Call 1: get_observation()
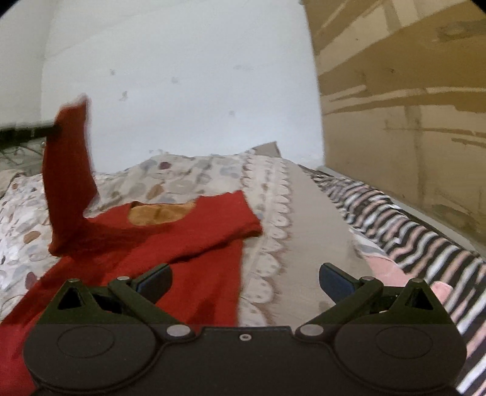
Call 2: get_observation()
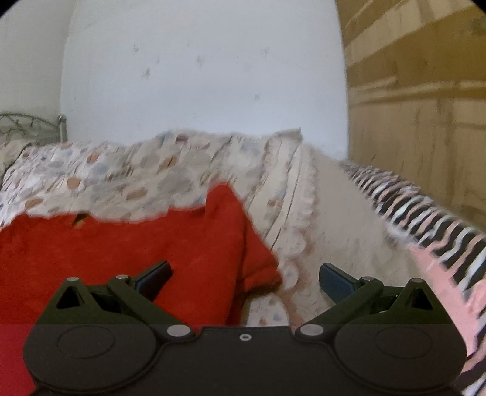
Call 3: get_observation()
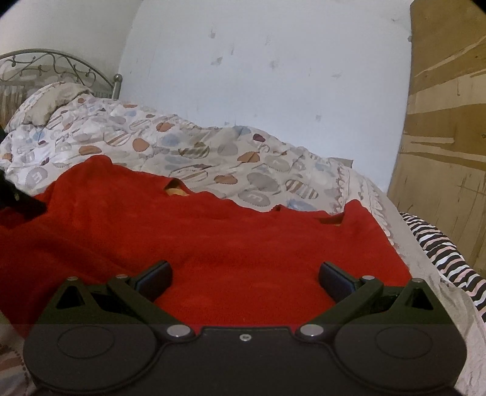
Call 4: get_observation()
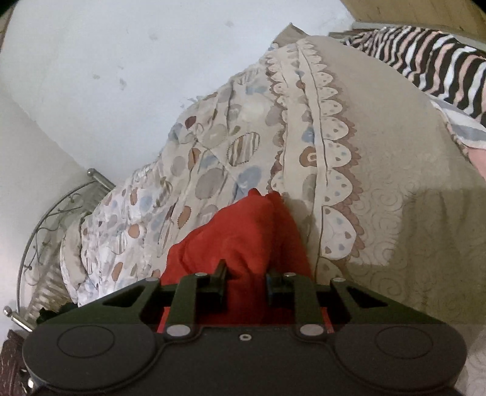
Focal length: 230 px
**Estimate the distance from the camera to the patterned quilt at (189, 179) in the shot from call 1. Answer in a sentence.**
It's 651 mm away.

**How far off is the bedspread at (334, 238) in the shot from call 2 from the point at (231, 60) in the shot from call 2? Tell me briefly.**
Around 1447 mm, point to point.

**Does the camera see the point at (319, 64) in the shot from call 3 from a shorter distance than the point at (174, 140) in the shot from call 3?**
No

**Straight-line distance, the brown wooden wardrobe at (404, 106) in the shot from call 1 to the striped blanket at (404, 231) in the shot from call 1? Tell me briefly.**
Looks like 512 mm.

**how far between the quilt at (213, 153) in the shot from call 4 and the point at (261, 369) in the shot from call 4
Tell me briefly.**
477 mm

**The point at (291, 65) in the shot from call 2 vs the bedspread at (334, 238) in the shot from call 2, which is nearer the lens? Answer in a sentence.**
The closer one is the bedspread at (334, 238) in the shot from call 2.

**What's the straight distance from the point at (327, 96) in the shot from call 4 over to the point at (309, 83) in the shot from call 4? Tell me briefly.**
Around 77 mm, point to point.

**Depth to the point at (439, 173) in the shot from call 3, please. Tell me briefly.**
Maybe 763 mm.

